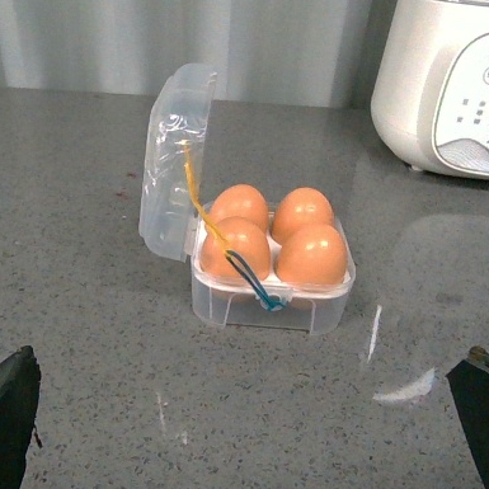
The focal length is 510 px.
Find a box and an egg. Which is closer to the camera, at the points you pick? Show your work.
Box: at (170, 226), depth ~ 29.5 cm
Egg: at (304, 207), depth ~ 33.2 cm
Compare the depths: 29.5 < 33.2
Answer: box
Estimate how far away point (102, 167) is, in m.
0.52
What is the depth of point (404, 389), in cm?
27.9
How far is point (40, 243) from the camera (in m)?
0.39
